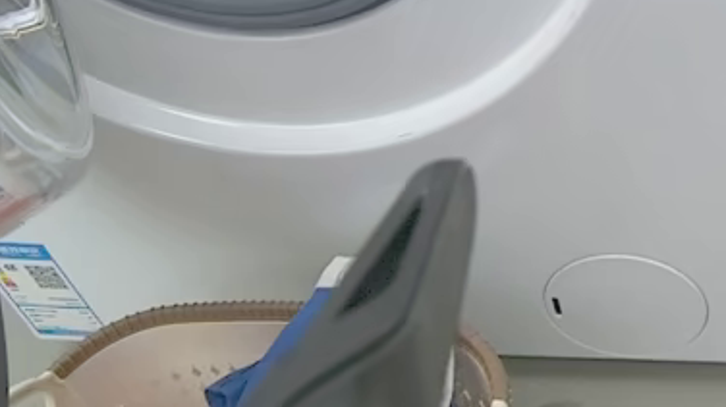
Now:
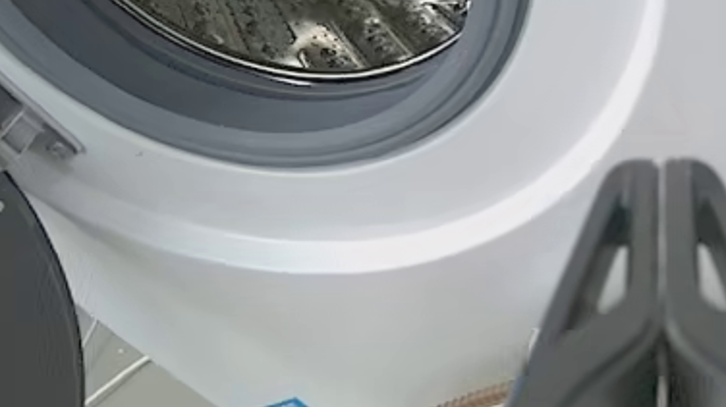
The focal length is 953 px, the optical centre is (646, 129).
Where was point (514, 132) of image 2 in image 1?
[393, 56]
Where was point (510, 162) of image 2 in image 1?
[376, 85]
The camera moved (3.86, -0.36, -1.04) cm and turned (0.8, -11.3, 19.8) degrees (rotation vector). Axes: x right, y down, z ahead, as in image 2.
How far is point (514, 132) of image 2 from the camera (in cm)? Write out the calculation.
In image 1: (393, 56)
Lens distortion: small
Without the rotation = (393, 56) rotated by (-0.8, 11.3, -19.8) degrees = (576, 127)
Disparity in x = 576 - 514 = 62 px
Pixels from centre = 576 - 646 = -70 px
Depth = (focal length * move right - pixels from centre * move ahead) / disparity = (953 * 3.86 - (-70) * (-1.04)) / 62 = (3678.58 - 72.8) / 62 = 3605.78 / 62 = 58.2 cm
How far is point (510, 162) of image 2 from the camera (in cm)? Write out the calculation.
In image 1: (376, 85)
Lens distortion: small
Without the rotation = (376, 85) rotated by (-0.8, 11.3, -19.8) degrees = (570, 159)
Disparity in x = 570 - 510 = 60 px
Pixels from centre = 570 - 646 = -76 px
Depth = (focal length * move right - pixels from centre * move ahead) / disparity = (953 * 3.86 - (-76) * (-1.04)) / 60 = (3678.58 - 79.04) / 60 = 3599.54 / 60 = 60.0 cm
